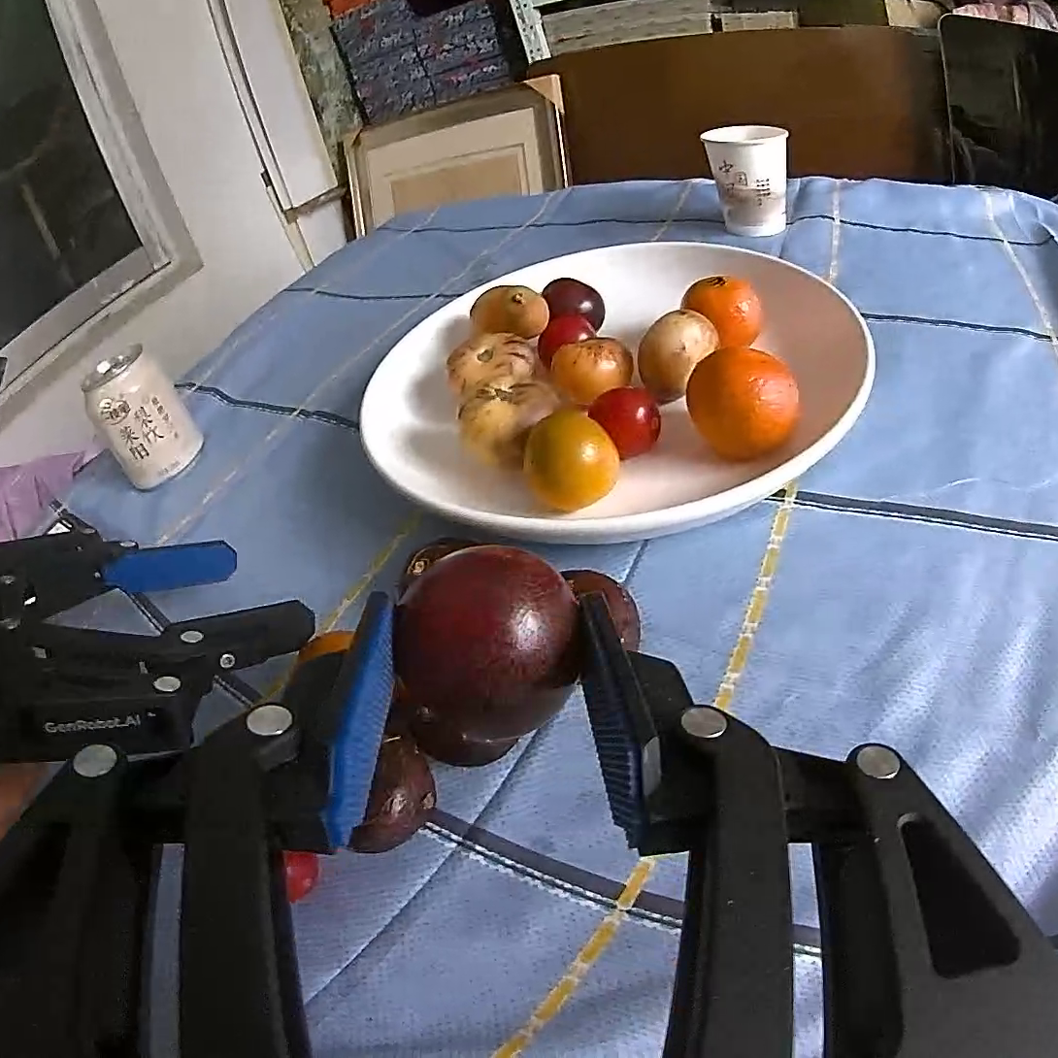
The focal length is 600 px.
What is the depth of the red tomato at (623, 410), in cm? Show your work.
True size ≈ 3.0 cm
Endpoints: (608, 389), (651, 446)
Apparent size = sqrt((651 - 608)^2 + (446 - 389)^2) = 71 px
Distance = focal length * true size / apparent size = 600 * 3.0 / 71 = 25.4 cm
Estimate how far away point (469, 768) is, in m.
0.176
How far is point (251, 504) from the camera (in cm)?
33.1
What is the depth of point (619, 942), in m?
0.119
